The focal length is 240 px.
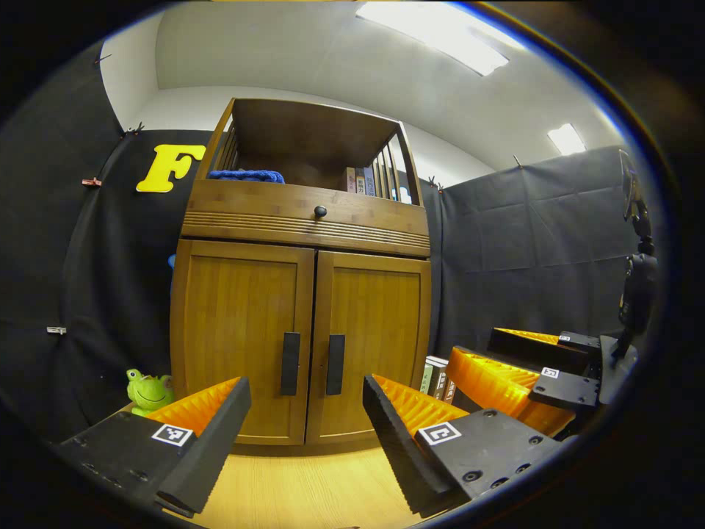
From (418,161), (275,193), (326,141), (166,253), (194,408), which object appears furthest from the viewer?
(418,161)

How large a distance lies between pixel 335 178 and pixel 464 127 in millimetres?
2015

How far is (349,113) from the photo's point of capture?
2.223 feet

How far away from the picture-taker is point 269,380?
0.399 m

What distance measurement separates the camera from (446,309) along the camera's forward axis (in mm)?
1299

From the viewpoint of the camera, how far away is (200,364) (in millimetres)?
349

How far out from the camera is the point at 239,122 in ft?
2.142

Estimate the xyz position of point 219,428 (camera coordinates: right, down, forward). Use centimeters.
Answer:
(-5.5, 8.6, 6.9)

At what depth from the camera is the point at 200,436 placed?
0.182 feet

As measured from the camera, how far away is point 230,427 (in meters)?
0.083

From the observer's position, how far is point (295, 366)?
0.394 m

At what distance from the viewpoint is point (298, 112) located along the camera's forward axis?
652 millimetres

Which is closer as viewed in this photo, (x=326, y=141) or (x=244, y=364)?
(x=244, y=364)

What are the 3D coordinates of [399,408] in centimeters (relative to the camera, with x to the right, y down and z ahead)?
(2.9, 8.3, 10.0)

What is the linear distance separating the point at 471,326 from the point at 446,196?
0.952 meters

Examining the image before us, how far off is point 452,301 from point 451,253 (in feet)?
1.076

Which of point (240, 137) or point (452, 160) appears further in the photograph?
point (452, 160)

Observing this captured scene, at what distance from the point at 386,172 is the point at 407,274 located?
53.0 centimetres

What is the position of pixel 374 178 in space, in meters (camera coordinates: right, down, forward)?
(0.099, -0.385, 0.879)

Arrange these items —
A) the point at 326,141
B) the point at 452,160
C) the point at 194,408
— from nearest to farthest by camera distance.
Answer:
the point at 194,408 → the point at 326,141 → the point at 452,160

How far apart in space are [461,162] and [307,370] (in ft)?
8.634

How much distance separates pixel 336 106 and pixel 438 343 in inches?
55.44

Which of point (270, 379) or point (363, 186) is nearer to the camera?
point (270, 379)
